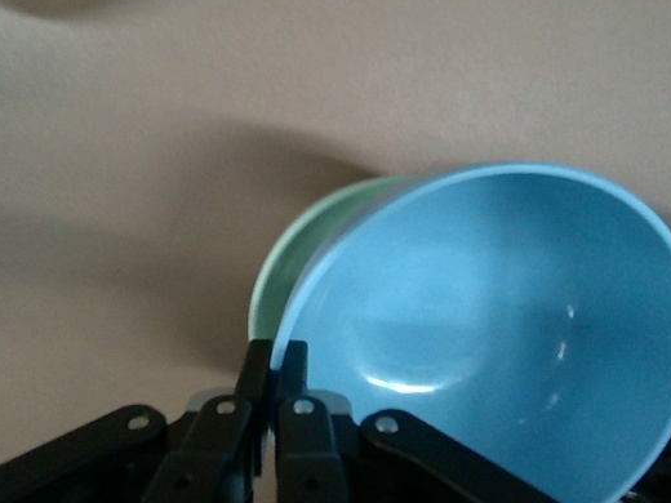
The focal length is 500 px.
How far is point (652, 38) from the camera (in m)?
0.272
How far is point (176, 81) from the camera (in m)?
0.240
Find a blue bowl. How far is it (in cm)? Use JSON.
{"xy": [512, 303], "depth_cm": 18.7}
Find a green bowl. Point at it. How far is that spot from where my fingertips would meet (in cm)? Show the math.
Where the fingertips would meet: at (277, 388), depth ≈ 16.4 cm
Green bowl: at (297, 244), depth ≈ 22.0 cm
Ahead = object depth − fingertip depth = 22.0 − 16.4 = 5.6 cm
Right of the fingertips ≈ 0.5 cm
Down from the fingertips ≈ -4.2 cm
Distance = √(ahead² + right² + down²) = √(5.6² + 0.5² + (-4.2)²) = 7.0 cm
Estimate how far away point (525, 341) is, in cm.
18.9
